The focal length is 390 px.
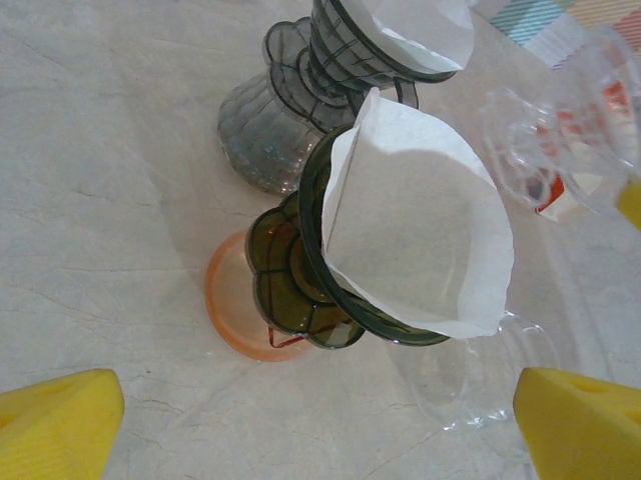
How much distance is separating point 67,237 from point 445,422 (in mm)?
347

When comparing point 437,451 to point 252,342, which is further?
point 437,451

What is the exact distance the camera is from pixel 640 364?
0.578 m

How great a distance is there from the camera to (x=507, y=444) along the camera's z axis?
0.395 metres

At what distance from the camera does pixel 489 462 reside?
1.233 feet

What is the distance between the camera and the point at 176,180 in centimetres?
30.1

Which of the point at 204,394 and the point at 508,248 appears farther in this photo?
the point at 204,394

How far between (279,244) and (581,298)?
517mm

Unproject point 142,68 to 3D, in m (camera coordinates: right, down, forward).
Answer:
(-0.138, -0.139, 0.313)

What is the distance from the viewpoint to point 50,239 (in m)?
0.248

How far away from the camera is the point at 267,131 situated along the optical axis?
0.936 feet

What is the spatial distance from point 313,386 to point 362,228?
0.155 meters

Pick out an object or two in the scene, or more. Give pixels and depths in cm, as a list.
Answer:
- white paper coffee filter (416, 234): 21.0 cm

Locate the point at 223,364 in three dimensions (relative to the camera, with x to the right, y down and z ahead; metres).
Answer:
(-0.064, 0.088, 0.279)

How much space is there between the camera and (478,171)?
19.4cm

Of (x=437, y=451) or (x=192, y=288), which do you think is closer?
(x=192, y=288)

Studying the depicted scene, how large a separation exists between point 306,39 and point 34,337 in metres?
0.254

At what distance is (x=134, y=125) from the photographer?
297mm
